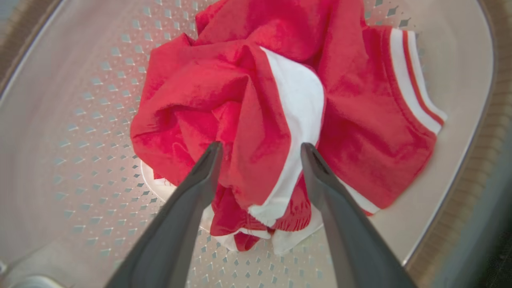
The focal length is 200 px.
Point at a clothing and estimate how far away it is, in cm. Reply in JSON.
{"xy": [223, 92], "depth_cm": 12.2}
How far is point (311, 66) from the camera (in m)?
0.147
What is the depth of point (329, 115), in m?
0.144
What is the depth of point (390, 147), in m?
0.130
